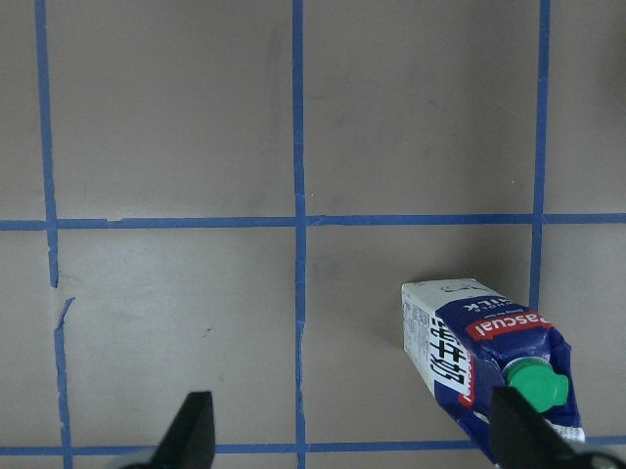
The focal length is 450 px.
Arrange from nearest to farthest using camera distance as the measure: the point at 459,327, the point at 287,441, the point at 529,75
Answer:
the point at 459,327 < the point at 529,75 < the point at 287,441

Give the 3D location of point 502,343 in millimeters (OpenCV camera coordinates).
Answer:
(115, 70, 284)

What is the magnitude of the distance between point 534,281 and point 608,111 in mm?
184

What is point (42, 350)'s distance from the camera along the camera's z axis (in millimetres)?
460

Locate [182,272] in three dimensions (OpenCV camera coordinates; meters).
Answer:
(-0.137, 0.041, 0.454)

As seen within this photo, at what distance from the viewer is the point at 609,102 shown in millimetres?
445

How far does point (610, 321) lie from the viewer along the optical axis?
0.47 m

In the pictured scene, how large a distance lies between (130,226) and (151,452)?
241 millimetres

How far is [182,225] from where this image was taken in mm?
449

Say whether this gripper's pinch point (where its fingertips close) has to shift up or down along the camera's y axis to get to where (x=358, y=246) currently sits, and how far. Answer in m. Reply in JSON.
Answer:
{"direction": "up", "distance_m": 0.045}

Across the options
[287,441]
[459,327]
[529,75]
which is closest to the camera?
[459,327]

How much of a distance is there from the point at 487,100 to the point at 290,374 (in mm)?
340

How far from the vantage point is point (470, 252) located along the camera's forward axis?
459 mm

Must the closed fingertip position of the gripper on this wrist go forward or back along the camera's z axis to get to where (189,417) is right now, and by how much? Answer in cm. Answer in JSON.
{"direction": "back", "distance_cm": 3.4}

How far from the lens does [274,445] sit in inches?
18.71

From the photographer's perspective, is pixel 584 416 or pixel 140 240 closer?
pixel 140 240

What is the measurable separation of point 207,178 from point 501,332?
0.978ft

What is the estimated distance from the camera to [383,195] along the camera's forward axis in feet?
1.48

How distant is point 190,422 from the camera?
12.3cm

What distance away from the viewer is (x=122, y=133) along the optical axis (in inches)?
17.23

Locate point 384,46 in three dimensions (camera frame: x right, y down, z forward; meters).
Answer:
(0.064, -0.178, 0.434)

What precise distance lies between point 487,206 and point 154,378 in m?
0.38

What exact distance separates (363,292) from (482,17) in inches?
11.52

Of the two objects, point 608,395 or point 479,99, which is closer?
point 479,99

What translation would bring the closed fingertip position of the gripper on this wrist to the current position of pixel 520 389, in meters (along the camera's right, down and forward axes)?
(0.111, 0.035, 0.112)

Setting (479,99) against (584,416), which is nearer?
(479,99)

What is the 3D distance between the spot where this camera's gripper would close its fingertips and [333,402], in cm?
33.5
